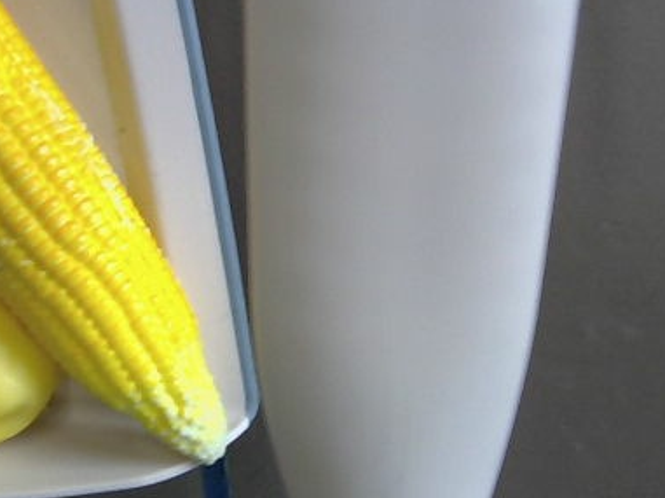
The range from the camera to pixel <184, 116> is 10 inches.
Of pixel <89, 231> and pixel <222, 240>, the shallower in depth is pixel <89, 231>.
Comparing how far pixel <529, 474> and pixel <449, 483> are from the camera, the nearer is pixel <449, 483>.
